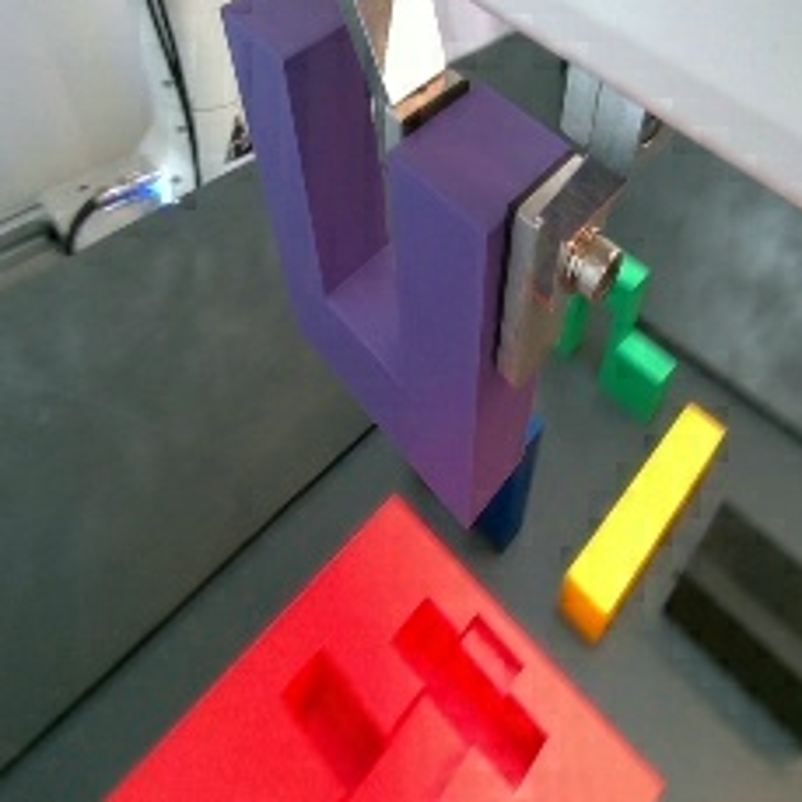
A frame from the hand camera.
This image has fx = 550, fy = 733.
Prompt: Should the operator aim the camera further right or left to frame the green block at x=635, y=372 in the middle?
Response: right

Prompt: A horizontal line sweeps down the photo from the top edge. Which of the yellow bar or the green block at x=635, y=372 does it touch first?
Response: the green block

